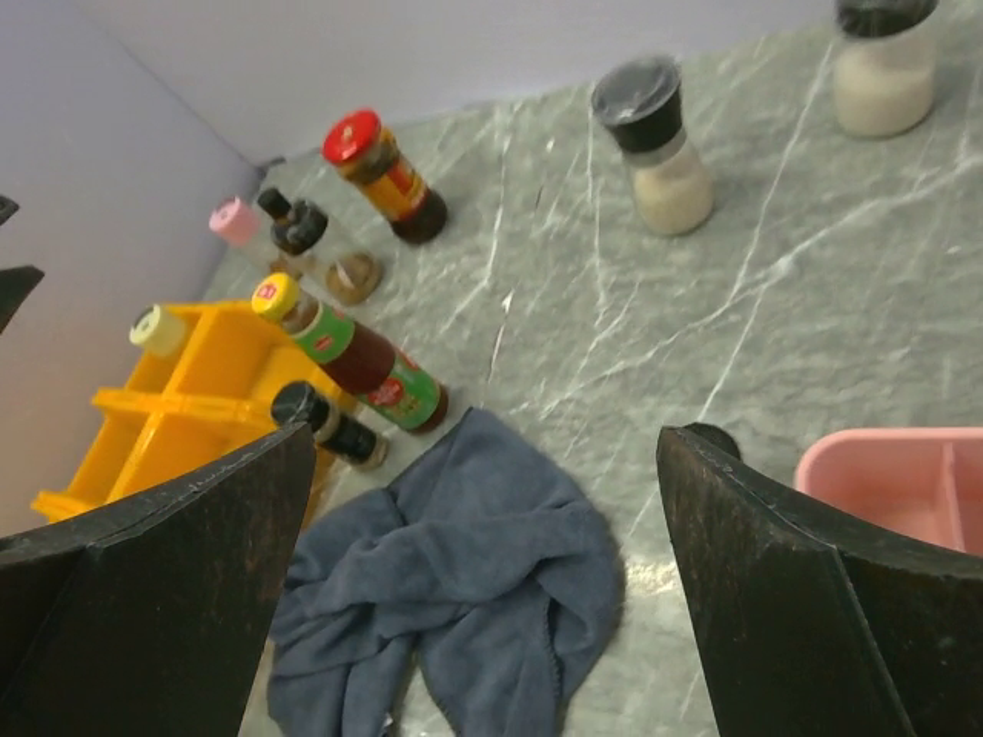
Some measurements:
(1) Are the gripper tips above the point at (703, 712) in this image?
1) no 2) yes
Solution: 2
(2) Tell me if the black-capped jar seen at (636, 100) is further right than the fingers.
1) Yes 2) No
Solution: 1
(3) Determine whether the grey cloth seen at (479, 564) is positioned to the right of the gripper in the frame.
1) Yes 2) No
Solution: 2
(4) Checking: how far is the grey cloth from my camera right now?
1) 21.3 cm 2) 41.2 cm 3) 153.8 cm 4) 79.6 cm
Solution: 2
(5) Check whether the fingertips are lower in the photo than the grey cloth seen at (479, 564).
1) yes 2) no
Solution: 2
